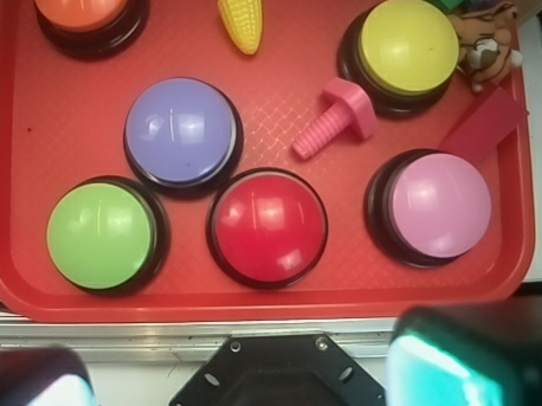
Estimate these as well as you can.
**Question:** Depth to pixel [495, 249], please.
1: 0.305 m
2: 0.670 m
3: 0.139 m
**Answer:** 1

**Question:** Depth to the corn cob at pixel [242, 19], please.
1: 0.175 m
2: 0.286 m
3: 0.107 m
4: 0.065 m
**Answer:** 2

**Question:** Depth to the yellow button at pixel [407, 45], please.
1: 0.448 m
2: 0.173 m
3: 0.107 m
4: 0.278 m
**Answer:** 4

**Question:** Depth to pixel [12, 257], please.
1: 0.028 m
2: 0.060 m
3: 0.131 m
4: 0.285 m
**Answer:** 4

